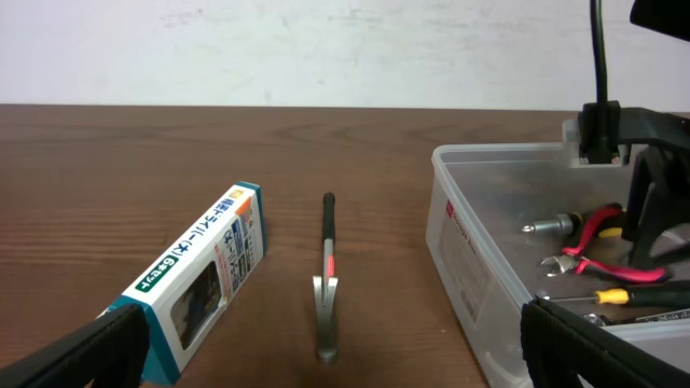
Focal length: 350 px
### How much more depth does the spot at 625,100 have than the spot at 218,302 in metres?
0.369 metres

